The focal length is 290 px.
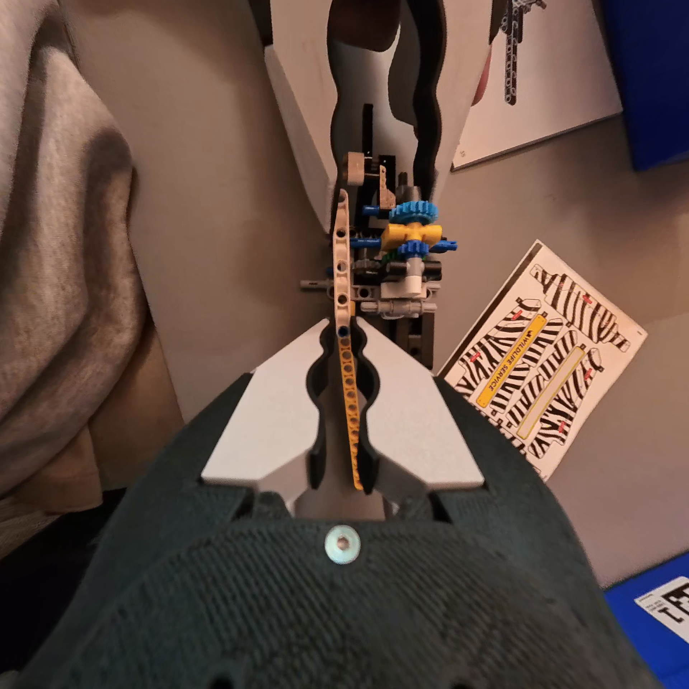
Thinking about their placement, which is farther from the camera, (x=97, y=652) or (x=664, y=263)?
(x=664, y=263)

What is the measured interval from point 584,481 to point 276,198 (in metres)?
0.28

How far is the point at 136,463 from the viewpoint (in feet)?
0.73

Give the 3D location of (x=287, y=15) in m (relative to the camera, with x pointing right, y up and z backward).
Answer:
(-0.018, 0.103, -0.091)

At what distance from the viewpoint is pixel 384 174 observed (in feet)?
0.47

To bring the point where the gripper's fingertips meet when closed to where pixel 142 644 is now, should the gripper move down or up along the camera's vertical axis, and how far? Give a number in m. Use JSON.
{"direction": "down", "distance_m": 0.055}

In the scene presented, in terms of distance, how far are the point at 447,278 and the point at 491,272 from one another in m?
0.03

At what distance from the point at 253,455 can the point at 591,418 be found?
23.7 centimetres

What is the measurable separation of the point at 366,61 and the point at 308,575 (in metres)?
0.25

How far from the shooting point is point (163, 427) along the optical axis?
0.702 feet

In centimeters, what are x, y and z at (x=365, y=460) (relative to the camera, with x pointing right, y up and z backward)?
(0.5, -3.0, -7.5)

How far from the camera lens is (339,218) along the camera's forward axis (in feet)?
0.46

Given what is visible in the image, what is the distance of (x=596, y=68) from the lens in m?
0.19

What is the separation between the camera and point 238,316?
0.18 metres

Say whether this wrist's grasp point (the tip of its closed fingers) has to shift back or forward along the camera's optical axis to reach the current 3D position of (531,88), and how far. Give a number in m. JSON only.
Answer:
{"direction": "forward", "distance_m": 0.036}

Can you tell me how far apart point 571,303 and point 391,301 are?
143 mm

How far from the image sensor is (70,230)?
0.13 m

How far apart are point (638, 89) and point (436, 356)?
0.703 ft

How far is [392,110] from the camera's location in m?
0.16

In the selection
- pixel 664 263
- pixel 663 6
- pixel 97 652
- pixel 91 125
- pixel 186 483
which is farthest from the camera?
pixel 664 263

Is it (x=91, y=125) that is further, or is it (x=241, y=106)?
(x=241, y=106)

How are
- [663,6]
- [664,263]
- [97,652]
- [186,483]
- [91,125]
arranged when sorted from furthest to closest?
1. [664,263]
2. [663,6]
3. [91,125]
4. [186,483]
5. [97,652]

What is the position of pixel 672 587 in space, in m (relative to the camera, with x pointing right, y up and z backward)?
(0.216, -0.161, -0.191)

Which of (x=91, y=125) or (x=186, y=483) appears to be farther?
(x=91, y=125)

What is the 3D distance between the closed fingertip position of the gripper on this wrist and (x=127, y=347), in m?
0.14

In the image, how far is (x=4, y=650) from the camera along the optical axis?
0.15 m

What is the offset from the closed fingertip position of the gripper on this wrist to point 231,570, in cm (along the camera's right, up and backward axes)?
(-1.8, -5.1, 10.6)
